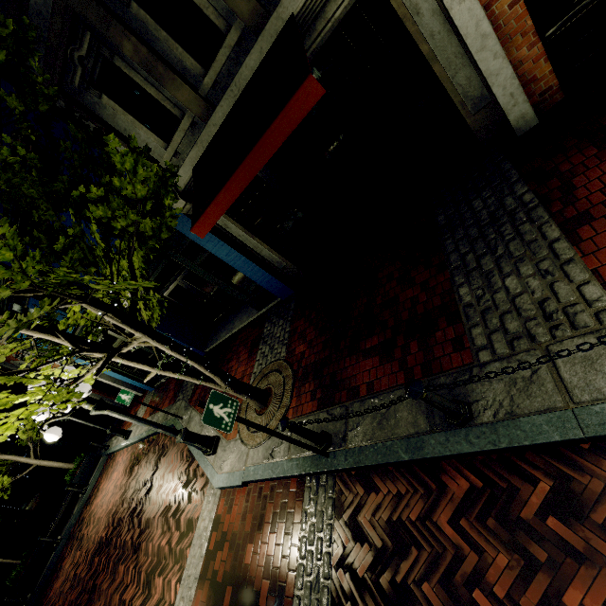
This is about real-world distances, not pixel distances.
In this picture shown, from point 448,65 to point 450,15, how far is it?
64cm

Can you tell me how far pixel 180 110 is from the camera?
17.9 ft

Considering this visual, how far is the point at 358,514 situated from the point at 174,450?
281 inches

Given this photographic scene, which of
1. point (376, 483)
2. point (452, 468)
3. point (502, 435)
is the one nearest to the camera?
point (502, 435)

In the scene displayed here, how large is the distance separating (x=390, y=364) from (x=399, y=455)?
1232 mm

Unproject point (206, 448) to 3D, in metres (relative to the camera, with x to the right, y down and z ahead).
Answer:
(-2.11, 3.19, 6.66)

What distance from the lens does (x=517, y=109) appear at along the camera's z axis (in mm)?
4512

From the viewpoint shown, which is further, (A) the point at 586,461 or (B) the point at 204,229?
(B) the point at 204,229

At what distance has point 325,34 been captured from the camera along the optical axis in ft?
14.1

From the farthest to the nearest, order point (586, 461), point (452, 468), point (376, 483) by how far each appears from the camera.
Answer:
point (376, 483) > point (452, 468) > point (586, 461)

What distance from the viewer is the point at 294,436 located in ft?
16.5

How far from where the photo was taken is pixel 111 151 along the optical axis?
340cm

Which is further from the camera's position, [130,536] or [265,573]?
[130,536]

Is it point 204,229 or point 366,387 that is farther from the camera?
point 204,229

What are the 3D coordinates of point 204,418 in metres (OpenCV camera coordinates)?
(-1.08, 1.25, 3.29)

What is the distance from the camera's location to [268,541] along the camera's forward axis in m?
4.48

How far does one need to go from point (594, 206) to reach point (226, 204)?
4601 mm

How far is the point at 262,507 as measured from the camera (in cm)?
492

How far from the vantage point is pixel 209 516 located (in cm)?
589

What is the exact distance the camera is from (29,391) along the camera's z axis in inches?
160

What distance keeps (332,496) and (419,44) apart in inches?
251

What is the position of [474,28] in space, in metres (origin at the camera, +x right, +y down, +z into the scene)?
(2.23, -3.55, 3.93)

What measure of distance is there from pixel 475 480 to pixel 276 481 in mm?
3184
